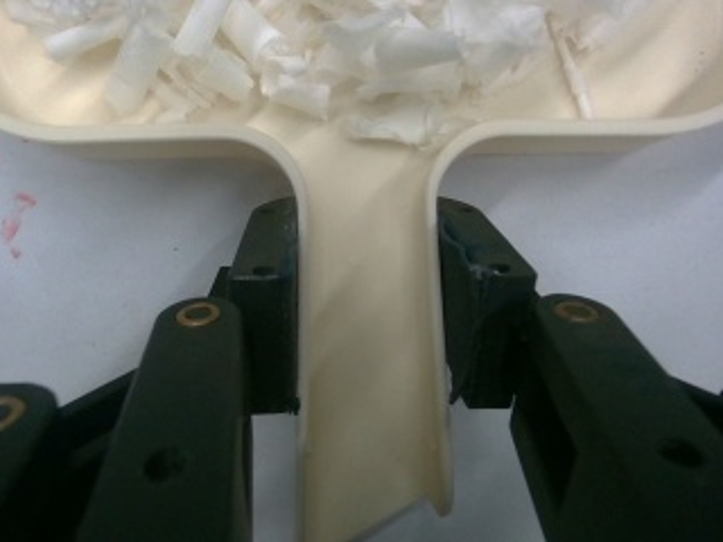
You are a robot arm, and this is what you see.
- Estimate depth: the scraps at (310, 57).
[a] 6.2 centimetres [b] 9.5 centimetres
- b
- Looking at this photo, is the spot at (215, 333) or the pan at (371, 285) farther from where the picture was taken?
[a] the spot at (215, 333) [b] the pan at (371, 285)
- b
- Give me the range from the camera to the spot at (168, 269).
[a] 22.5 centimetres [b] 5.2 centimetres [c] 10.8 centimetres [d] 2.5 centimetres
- c
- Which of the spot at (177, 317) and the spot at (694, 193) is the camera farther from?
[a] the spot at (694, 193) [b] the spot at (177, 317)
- a
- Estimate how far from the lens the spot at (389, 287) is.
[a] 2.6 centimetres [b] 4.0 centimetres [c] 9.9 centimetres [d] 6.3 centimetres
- c
